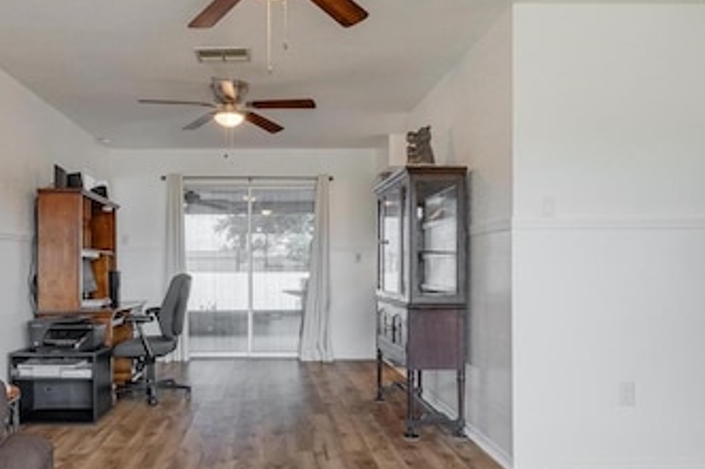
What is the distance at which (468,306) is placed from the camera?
168 inches

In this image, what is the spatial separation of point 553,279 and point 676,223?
2.35ft

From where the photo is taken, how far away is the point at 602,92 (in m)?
3.67

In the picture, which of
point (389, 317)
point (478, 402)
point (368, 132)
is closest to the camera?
point (478, 402)

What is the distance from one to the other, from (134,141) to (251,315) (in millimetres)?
2388

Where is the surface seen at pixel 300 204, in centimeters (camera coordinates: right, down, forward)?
(-64, -34, 754)

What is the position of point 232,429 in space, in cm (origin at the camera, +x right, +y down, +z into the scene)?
(-82, 132, 420)

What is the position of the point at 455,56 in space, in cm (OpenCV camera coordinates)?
(65, -117, 441)

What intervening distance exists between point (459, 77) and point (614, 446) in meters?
2.48

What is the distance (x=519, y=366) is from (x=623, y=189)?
110 cm

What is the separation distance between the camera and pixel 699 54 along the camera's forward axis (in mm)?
3748

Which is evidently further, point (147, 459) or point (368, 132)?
point (368, 132)

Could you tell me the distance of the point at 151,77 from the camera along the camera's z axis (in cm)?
452

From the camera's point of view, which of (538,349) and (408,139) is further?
(408,139)

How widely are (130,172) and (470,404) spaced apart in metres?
4.86

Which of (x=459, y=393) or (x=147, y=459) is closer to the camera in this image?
(x=147, y=459)

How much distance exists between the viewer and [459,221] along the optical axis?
4.28 meters

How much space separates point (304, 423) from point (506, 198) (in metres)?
2.05

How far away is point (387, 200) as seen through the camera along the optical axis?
5149 millimetres

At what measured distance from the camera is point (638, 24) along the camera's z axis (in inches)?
146

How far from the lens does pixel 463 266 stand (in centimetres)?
427

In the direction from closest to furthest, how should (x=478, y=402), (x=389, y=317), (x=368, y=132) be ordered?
(x=478, y=402), (x=389, y=317), (x=368, y=132)

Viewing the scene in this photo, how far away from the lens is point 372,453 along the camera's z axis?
3756mm
